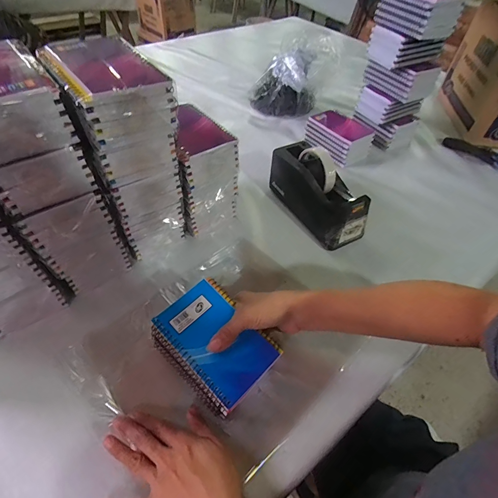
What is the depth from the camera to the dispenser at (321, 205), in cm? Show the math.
Edges: (275, 148), (361, 238)
Actual size across the line of sight ≈ 22.4 cm
Apparent size = √((361 - 275)² + (238 - 148)²) = 124 px
Focal length ≈ 320 px
Distance from the camera = focal length · actual size / apparent size = 320 · 22.4 / 124 = 57.8 cm
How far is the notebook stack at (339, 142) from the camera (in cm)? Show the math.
Edges: (306, 121), (368, 154)
Actual size across the line of sight ≈ 16.3 cm
Apparent size = √((368 - 306)² + (154 - 121)²) = 70 px
Distance from the camera = focal length · actual size / apparent size = 320 · 16.3 / 70 = 74.5 cm
